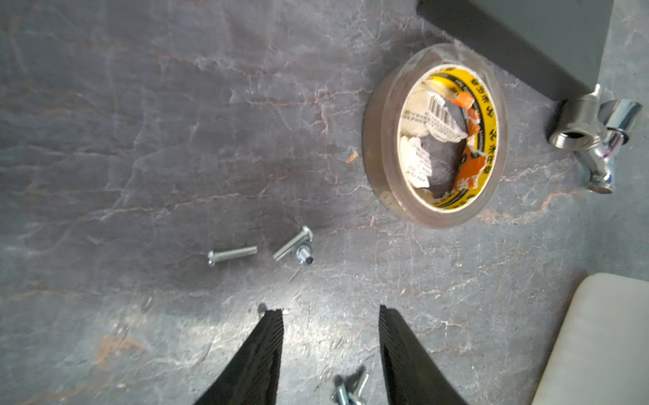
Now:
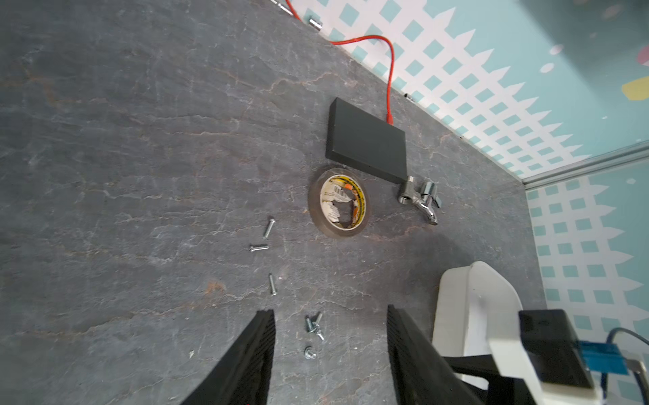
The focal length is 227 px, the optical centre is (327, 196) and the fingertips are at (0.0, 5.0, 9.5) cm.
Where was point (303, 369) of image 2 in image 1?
out of view
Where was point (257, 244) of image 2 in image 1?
[226, 245]
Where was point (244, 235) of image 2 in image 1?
[194, 218]
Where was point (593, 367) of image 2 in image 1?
out of view
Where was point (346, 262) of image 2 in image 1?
[427, 269]
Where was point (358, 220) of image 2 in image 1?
[476, 187]
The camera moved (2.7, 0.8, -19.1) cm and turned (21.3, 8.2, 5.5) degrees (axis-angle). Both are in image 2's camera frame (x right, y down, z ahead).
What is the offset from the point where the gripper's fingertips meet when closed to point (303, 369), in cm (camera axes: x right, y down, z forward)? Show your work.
Match in image 1: out of view, so can't triangulate
Estimated depth ≈ 26.5 cm
Right of the camera ≈ -2.8 cm
Down from the camera ≈ 19.0 cm
Offset = (right, down, depth) - fingertips = (-2.8, 19.0, 26.5) - (0.0, 5.0, 9.5) = (-2.8, 14.0, 17.0) cm
Would the fingertips close on that exact spot? no
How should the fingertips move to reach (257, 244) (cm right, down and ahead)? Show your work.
Match in image 1: (226, 245)
Lens distortion: small
Without the rotation = (226, 245) rotated by (-21.3, -8.2, -5.5) degrees = (171, 371)
Disparity in y = 371 - 244 = 127 px
Pixels from centre = 371 - 196 = 175 px
Depth = (focal length * move down - pixels from centre * move ahead) / disparity = (227 * 0.8 - 175 * (-19.1)) / 127 = (181.6 - (-3342.5)) / 127 = 3524.1 / 127 = 27.7 cm
Right of the camera ≈ -8.5 cm
Down from the camera ≈ 5.5 cm
Offset = (right, down, depth) - fingertips = (-8.5, 5.5, 27.7) - (0.0, 5.0, 9.5) = (-8.5, 0.5, 18.2) cm
Would the fingertips close on that exact spot? no
